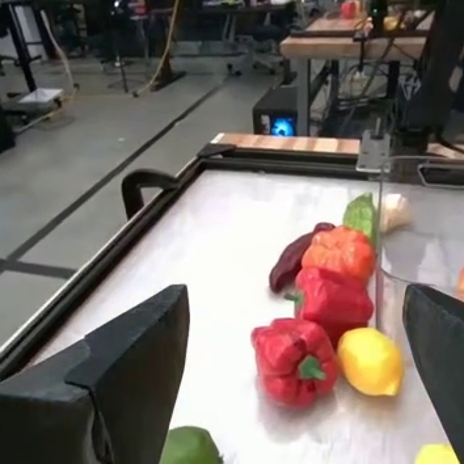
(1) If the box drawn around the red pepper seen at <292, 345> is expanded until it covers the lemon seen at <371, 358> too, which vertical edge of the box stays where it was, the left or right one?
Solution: left
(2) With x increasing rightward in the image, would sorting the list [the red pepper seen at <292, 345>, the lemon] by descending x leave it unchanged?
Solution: no
